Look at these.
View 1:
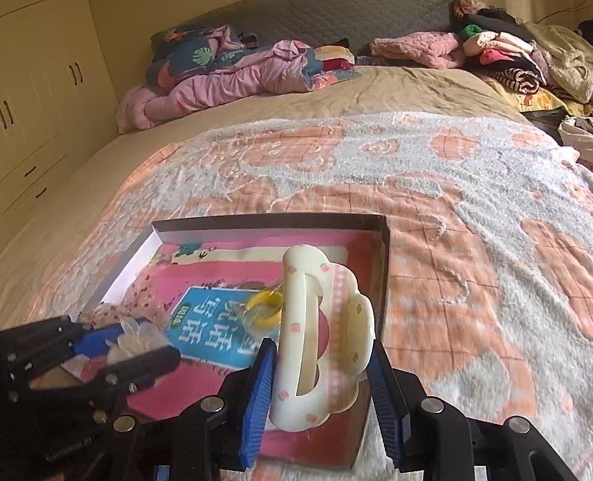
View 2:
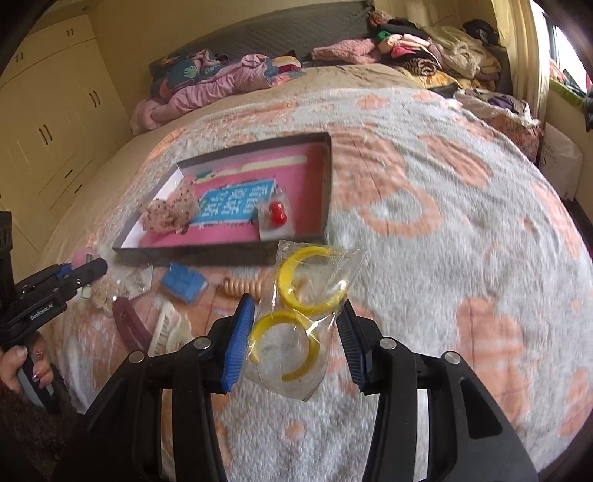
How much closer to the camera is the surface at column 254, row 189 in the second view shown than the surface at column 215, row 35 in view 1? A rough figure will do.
931 mm
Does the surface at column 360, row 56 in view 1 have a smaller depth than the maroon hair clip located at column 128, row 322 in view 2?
No
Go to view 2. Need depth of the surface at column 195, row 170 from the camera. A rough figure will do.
403 mm
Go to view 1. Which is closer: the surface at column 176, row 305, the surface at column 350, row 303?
The surface at column 350, row 303
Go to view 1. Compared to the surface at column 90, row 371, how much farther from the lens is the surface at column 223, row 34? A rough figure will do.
1029 mm
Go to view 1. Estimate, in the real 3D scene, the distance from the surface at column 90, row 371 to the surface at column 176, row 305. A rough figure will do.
114 mm
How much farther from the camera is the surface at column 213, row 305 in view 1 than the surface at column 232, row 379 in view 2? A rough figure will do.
210 mm
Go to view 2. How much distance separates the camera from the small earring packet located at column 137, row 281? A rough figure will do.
234 mm
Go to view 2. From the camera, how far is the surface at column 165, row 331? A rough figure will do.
175 mm
